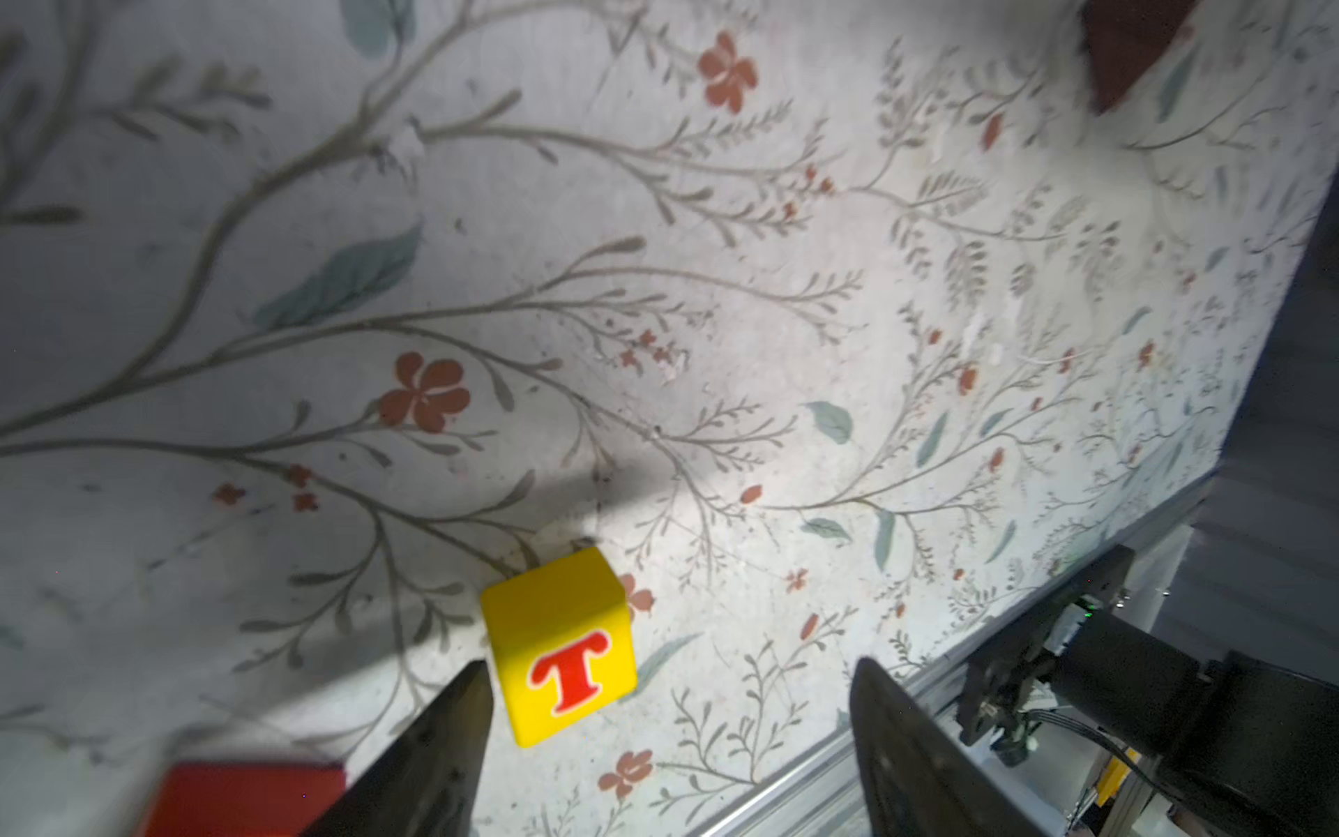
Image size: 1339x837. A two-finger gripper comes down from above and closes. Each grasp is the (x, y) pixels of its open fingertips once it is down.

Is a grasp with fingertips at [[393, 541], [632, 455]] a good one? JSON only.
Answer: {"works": false, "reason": "misses"}

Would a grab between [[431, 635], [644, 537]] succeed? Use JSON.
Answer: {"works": true}

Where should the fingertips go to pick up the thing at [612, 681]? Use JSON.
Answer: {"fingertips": [[438, 670], [649, 582]]}

